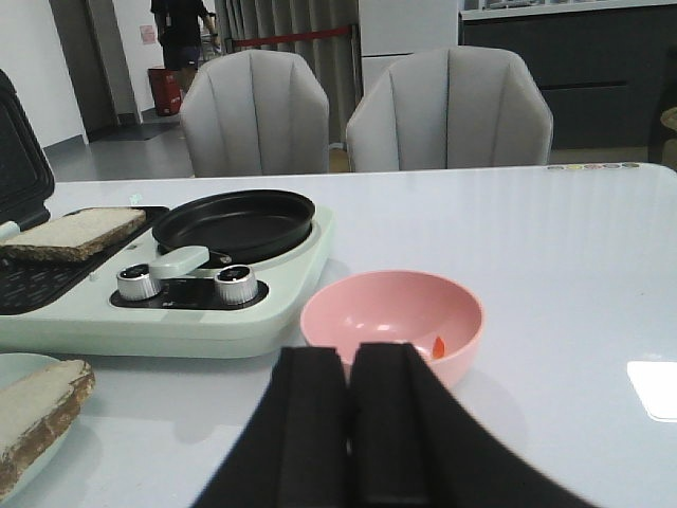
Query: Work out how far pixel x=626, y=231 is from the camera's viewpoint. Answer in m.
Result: roughly 0.607 m
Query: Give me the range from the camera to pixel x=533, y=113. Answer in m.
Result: roughly 1.154 m
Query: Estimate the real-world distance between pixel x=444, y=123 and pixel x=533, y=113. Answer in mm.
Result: roughly 228 mm
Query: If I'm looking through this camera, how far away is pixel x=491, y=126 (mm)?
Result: roughly 1251 mm
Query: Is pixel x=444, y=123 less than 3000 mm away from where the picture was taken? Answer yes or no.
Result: yes
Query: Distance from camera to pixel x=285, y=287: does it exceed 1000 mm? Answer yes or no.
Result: no
